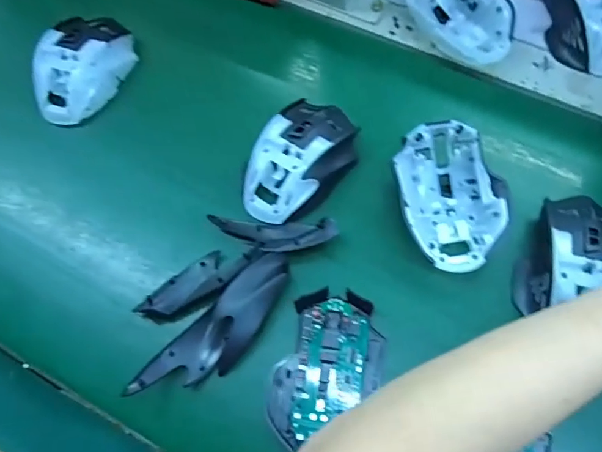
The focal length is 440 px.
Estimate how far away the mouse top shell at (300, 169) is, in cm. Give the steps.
Edges: (341, 109), (247, 213)
Physical size ≈ 11.3 cm
Size in the image = √((341 − 247)² + (213 − 109)²) = 140 px
Depth = focal length × physical size / size in the image = 440 × 11.3 / 140 = 35.5 cm
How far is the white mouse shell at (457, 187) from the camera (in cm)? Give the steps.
Edges: (452, 120), (452, 273)
Physical size ≈ 11.8 cm
Size in the image = 273 − 120 = 153 px
Depth = focal length × physical size / size in the image = 440 × 11.8 / 153 = 33.9 cm
